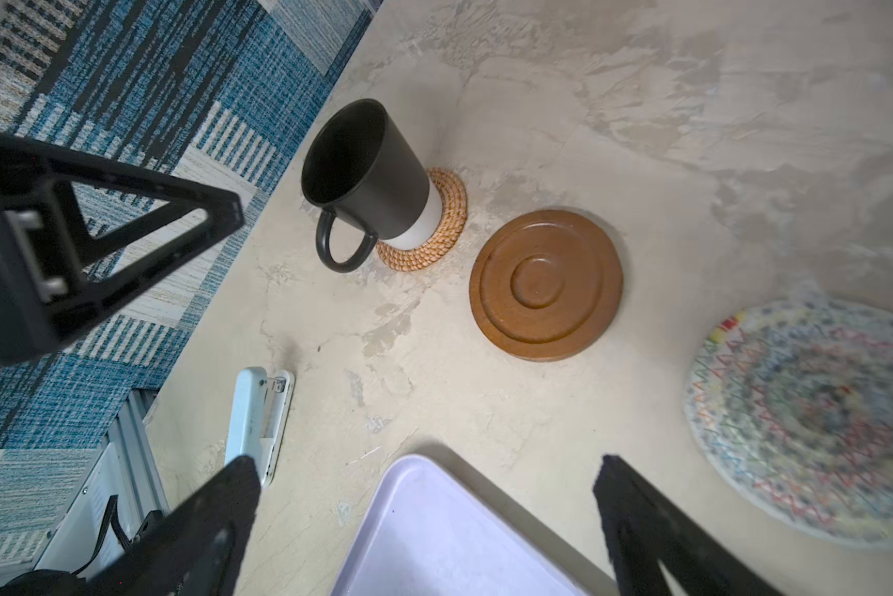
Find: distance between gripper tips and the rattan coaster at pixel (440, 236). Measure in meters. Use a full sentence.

Distance from the claw tips to the rattan coaster at pixel (440, 236) is estimated at 0.248 metres.

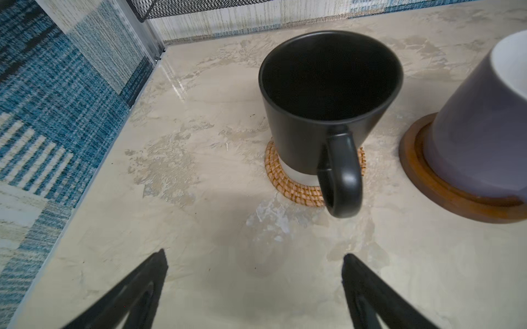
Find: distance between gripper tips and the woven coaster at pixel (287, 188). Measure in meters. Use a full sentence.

Distance from the claw tips to the woven coaster at pixel (287, 188) is estimated at 0.108 metres.

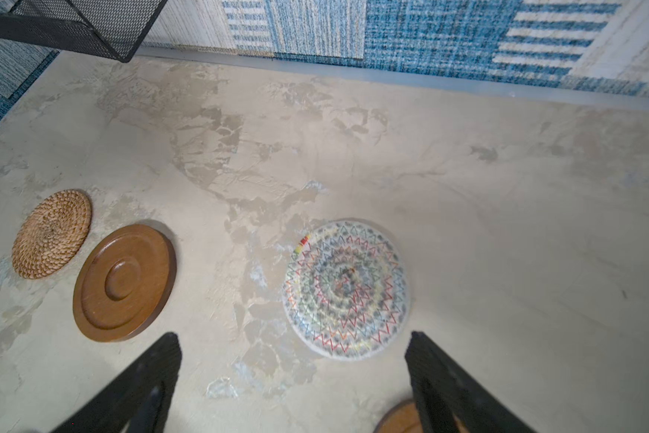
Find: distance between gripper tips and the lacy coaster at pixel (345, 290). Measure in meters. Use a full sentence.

Distance from the claw tips to the lacy coaster is estimated at 0.130 metres.

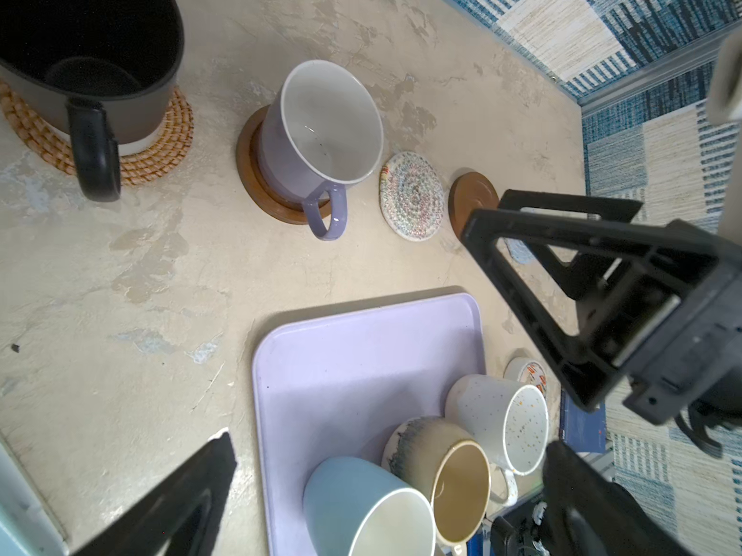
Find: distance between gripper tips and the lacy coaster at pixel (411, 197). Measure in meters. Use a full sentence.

Distance from the claw tips to the lacy coaster is estimated at 0.339 metres.

